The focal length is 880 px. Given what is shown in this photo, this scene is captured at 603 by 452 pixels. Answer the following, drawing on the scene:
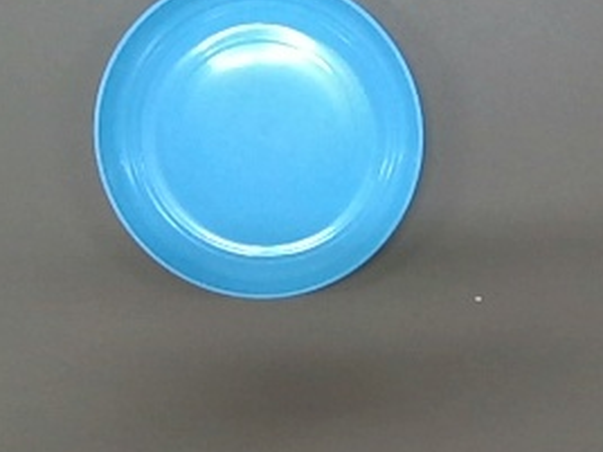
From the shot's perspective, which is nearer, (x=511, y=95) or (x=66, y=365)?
(x=511, y=95)

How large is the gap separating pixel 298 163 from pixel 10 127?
0.599 feet

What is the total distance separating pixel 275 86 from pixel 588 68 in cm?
19.4

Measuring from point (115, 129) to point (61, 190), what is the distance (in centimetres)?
6.0

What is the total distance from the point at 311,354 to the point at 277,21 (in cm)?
21.3

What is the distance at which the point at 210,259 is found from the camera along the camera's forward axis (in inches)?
21.72

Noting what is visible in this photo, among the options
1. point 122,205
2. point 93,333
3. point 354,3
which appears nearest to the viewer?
point 354,3

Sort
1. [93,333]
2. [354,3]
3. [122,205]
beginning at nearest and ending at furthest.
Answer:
[354,3]
[122,205]
[93,333]

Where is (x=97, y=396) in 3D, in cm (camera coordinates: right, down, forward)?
(-13.4, 11.3, 58.7)

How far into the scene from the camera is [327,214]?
0.550 metres

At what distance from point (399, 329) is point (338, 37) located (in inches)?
7.48

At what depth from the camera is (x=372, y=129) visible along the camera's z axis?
53.8cm

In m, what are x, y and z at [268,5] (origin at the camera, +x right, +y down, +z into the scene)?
(-0.019, -0.133, 0.528)

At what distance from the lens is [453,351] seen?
0.566 metres

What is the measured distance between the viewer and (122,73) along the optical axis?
0.529 m

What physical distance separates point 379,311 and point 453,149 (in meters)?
0.115

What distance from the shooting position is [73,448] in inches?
23.40

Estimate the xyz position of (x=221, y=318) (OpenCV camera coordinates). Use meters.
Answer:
(-0.051, 0.060, 0.572)

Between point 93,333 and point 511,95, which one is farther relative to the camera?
point 93,333

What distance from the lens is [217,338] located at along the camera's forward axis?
57.5 cm

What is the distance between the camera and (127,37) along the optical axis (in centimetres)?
51.9

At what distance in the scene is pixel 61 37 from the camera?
547 millimetres
